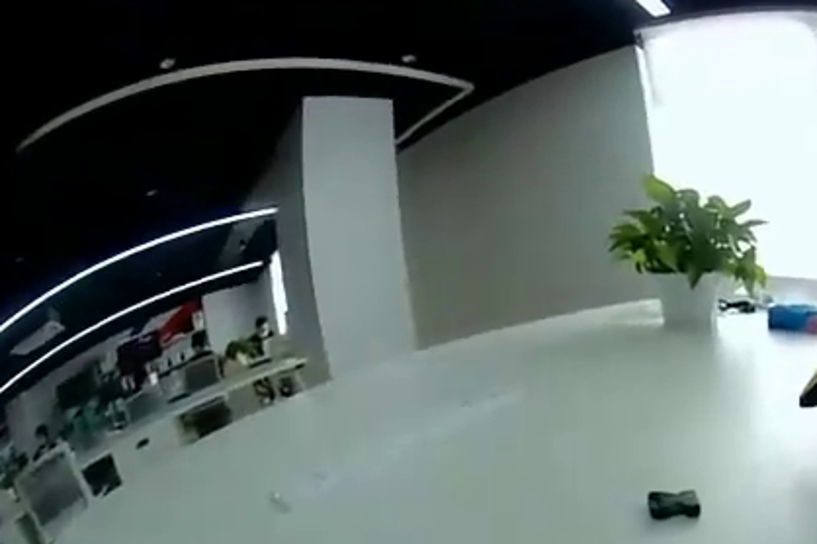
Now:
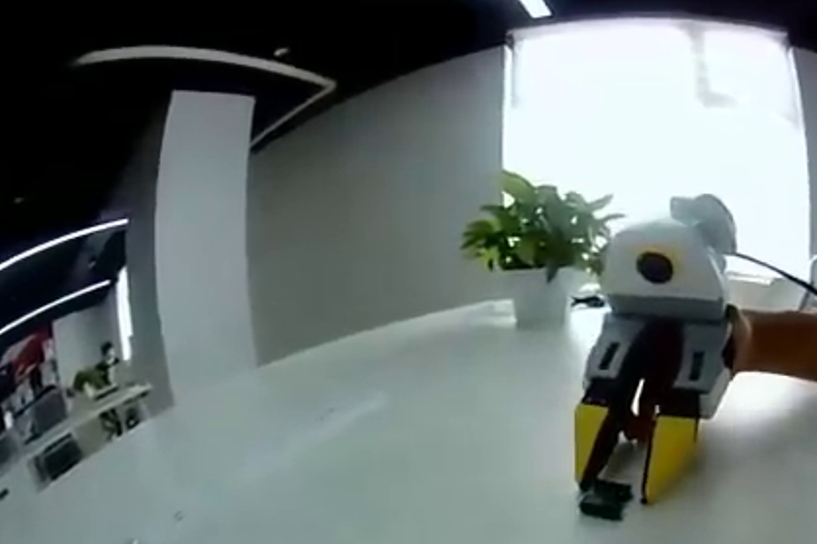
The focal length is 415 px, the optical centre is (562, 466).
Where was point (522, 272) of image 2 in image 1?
[667, 276]
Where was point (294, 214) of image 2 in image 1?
[446, 209]
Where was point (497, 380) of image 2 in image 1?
[630, 381]
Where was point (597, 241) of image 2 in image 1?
[739, 246]
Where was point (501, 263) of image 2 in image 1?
[647, 265]
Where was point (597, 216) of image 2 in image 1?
[738, 221]
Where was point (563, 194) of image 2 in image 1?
[705, 199]
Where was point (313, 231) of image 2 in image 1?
[468, 226]
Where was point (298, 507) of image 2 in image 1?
[428, 479]
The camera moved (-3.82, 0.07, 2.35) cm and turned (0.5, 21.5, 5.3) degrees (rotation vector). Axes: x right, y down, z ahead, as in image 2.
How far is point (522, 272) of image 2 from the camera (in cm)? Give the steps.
Match in image 1: (667, 276)
Lens distortion: too large to triangulate
Depth ≈ 81.4 cm
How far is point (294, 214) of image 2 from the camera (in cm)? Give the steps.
Match in image 1: (446, 209)
Lens distortion: too large to triangulate
Depth ≈ 205.0 cm
